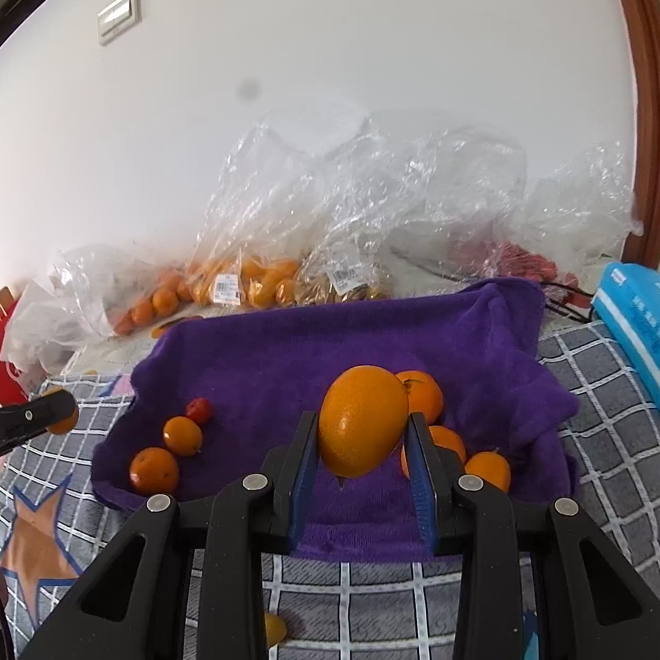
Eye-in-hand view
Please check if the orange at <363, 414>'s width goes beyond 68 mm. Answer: nope
